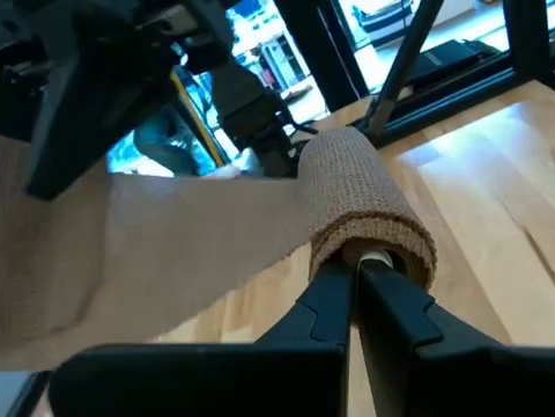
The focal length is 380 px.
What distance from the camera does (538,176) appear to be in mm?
343

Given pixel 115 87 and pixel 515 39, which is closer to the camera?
pixel 115 87

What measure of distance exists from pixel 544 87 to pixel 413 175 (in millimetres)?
198

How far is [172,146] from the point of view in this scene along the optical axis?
2.611 metres

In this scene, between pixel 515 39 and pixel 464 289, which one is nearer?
pixel 464 289

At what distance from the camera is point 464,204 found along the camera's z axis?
1.211 ft

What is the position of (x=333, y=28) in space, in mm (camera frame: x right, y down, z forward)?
(131, -415, 856)

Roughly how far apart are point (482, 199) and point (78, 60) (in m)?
0.355

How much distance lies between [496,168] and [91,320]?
1.279 ft

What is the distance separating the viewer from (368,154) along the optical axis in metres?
0.140

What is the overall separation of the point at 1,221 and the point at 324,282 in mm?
157

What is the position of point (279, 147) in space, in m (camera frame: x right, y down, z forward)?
(0.004, -0.087, 0.543)

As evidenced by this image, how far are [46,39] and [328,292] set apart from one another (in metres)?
0.172

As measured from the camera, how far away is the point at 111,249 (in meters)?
0.195

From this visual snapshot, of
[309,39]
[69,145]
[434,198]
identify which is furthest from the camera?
[309,39]

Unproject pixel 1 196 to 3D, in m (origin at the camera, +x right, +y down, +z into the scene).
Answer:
(-0.121, -0.005, 0.175)

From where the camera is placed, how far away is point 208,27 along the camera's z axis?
174 mm

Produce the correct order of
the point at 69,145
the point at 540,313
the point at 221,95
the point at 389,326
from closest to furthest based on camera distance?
the point at 389,326 → the point at 69,145 → the point at 540,313 → the point at 221,95

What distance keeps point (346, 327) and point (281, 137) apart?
1.619 ft

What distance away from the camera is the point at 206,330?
16.96 inches

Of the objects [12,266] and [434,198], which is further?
[434,198]

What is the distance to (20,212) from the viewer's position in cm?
17.8

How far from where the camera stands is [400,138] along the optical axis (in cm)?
51.4
